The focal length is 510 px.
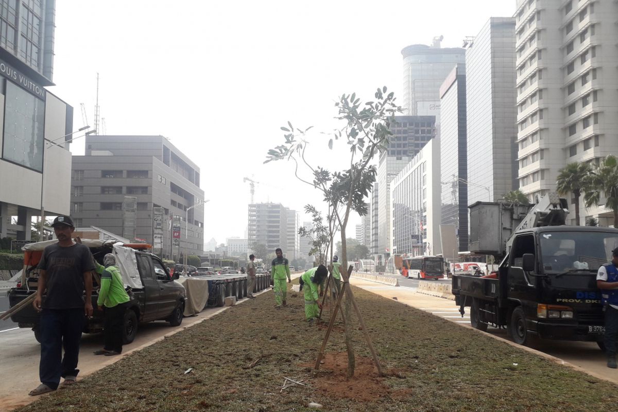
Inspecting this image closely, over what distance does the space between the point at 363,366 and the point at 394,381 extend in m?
0.89

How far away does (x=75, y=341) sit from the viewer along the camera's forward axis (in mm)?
6105

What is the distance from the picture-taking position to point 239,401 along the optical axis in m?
5.14

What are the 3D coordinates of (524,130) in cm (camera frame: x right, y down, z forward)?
(2904, -1019, 6944)

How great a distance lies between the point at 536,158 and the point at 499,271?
62583 mm

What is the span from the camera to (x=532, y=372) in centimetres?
667

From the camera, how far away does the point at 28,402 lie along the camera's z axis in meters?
5.30

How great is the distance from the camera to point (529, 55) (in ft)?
221

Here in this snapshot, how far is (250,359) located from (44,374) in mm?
2666

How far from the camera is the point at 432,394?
5.43 metres

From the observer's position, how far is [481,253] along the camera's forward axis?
40.5 feet

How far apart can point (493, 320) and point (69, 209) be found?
6577 cm

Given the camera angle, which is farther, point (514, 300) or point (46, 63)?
point (46, 63)

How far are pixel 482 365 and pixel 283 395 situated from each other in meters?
3.13

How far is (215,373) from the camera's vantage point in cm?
641

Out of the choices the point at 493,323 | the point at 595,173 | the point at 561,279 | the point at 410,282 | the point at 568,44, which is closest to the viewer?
the point at 561,279

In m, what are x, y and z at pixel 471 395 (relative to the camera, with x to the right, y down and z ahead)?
(1.71, 1.99, 5.39)

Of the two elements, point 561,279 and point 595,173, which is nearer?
point 561,279

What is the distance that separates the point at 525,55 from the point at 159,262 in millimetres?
69094

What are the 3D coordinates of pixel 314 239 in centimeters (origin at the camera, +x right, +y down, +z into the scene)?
(45, 257, 3919)

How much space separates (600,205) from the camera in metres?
50.4

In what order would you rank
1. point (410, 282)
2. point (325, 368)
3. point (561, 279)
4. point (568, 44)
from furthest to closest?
point (568, 44) > point (410, 282) > point (561, 279) > point (325, 368)

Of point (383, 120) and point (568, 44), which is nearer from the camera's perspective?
point (383, 120)
